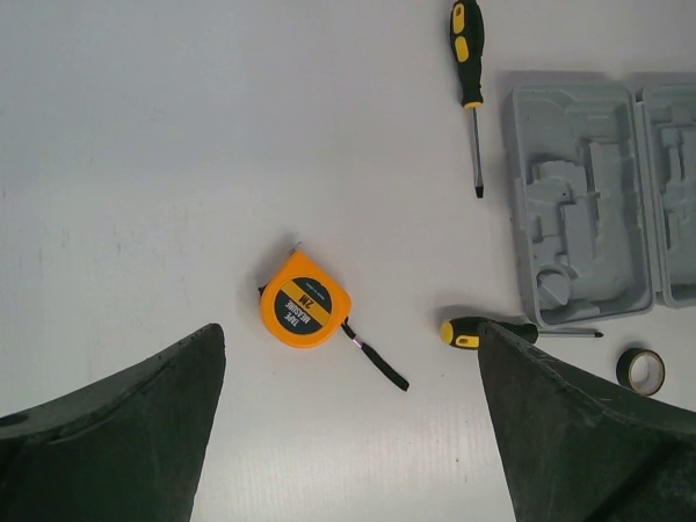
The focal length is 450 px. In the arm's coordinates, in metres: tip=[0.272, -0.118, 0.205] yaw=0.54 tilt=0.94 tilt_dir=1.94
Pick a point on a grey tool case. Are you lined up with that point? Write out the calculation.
Grey tool case: pixel (617, 174)
Going straight down, the gripper lands at: (296, 316)
Gap right in the image ≈ 0.284 m
Gap up in the image ≈ 0.120 m
Image right, in the arm's axes = (cos(yaw), sin(yaw)) = (cos(0.54), sin(0.54)) = (0.858, 0.514)
Image up, in the arm's axes = (-sin(yaw), cos(yaw)) = (-0.514, 0.858)
Move = gap right × image right + gap up × image up = 0.284 × (0.858, 0.514) + 0.120 × (-0.514, 0.858) = (0.182, 0.249) m
New position = tip + move = (0.272, -0.118) + (0.182, 0.249) = (0.454, 0.131) m
Distance to move = √(0.182² + 0.249²) = 0.308 m
Lined up (within 0.02 m)? 0.308 ≥ 0.02, so no
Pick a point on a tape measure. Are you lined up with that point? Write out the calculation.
Tape measure: pixel (305, 304)
Going straight down, the gripper lands at: (296, 316)
Gap right in the image ≈ 0.006 m
Gap up in the image ≈ 0.008 m
Image right, in the arm's axes = (cos(yaw), sin(yaw)) = (cos(0.54), sin(0.54)) = (0.858, 0.514)
Image up, in the arm's axes = (-sin(yaw), cos(yaw)) = (-0.514, 0.858)
Move = gap right × image right + gap up × image up = 0.006 × (0.858, 0.514) + 0.008 × (-0.514, 0.858) = (0.001, 0.010) m
New position = tip + move = (0.272, -0.118) + (0.001, 0.010) = (0.273, -0.108) m
Distance to move = √(0.001² + 0.010²) = 0.010 m
Lined up (within 0.02 m)? 0.010 < 0.02, so yes
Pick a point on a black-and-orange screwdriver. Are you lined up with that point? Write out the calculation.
Black-and-orange screwdriver: pixel (465, 22)
Going straight down, the gripper lands at: (296, 316)
Gap right in the image ≈ 0.132 m
Gap up in the image ≈ 0.228 m
Image right, in the arm's axes = (cos(yaw), sin(yaw)) = (cos(0.54), sin(0.54)) = (0.858, 0.514)
Image up, in the arm's axes = (-sin(yaw), cos(yaw)) = (-0.514, 0.858)
Move = gap right × image right + gap up × image up = 0.132 × (0.858, 0.514) + 0.228 × (-0.514, 0.858) = (-0.004, 0.263) m
New position = tip + move = (0.272, -0.118) + (-0.004, 0.263) = (0.268, 0.145) m
Distance to move = √((-0.004)² + 0.263²) = 0.263 m
Lined up (within 0.02 m)? 0.263 ≥ 0.02, so no
